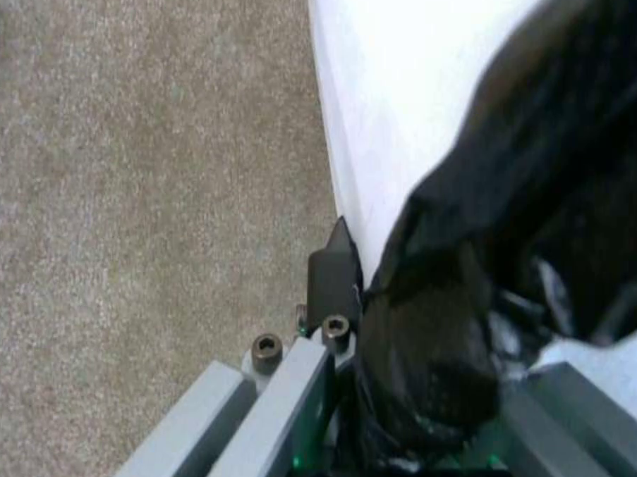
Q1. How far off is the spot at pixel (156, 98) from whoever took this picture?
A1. 10.4 inches

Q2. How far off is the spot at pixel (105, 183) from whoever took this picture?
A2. 9.8 inches

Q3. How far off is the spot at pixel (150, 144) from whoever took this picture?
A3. 10.4 inches

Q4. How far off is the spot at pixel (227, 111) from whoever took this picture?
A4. 11.5 inches

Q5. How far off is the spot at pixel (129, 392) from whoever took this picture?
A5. 10.2 inches

